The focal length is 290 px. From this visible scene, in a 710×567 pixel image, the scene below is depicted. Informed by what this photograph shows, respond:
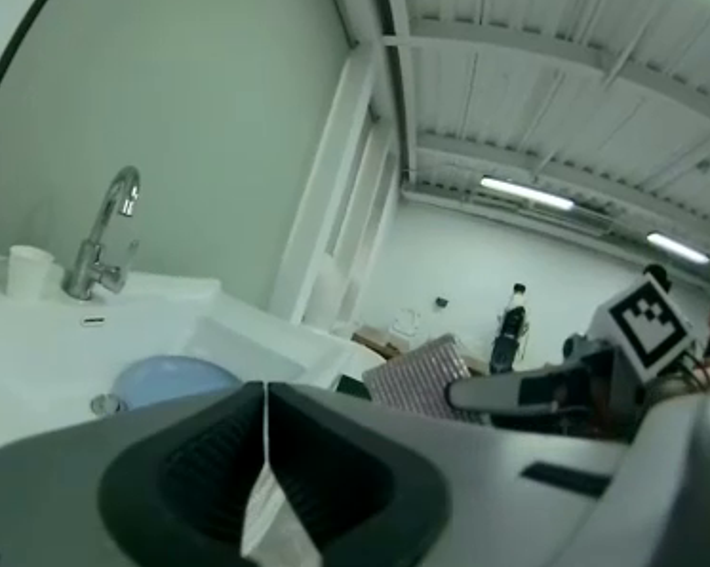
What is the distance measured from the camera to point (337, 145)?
65.59 inches

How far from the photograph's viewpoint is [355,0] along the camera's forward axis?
1.296 meters

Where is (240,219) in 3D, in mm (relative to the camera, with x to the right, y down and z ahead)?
(-468, -264, 1107)

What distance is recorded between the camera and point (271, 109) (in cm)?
106.1

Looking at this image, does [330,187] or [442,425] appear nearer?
[442,425]

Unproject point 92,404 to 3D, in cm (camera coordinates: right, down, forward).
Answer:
(-40.5, 22.0, 33.0)

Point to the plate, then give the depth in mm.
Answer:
[177,377], 512 mm

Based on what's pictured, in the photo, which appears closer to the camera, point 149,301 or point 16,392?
point 16,392

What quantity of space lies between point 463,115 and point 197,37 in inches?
112.06

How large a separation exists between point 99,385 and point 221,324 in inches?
12.35

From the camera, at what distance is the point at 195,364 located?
1.852 feet

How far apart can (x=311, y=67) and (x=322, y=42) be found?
21.8 centimetres

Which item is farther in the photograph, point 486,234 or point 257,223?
point 486,234

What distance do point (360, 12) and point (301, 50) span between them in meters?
0.695

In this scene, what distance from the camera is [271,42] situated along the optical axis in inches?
35.34

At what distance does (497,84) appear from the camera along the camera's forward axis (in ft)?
7.063

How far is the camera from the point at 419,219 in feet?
14.500

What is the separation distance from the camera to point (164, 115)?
58.2cm
